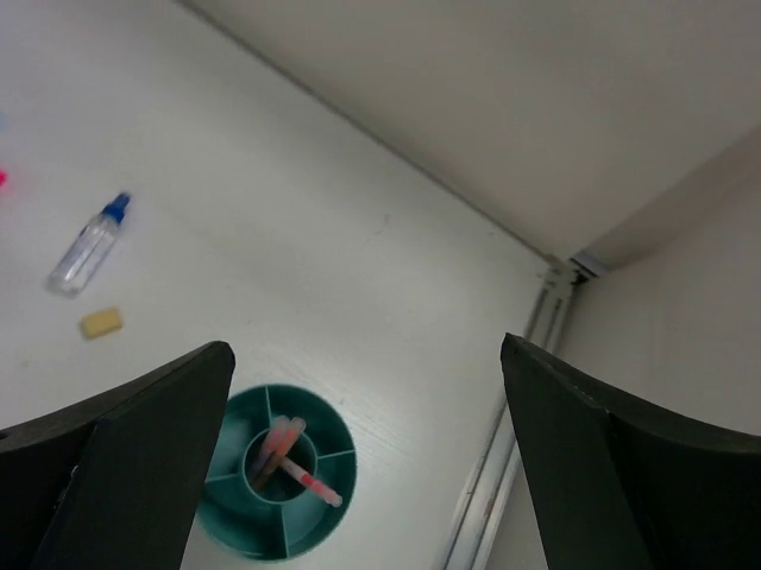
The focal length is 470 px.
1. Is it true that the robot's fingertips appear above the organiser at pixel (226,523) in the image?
yes
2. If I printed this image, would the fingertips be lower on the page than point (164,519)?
no
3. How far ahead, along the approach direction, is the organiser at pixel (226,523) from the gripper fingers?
about 23 mm
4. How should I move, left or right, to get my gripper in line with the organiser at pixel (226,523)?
left
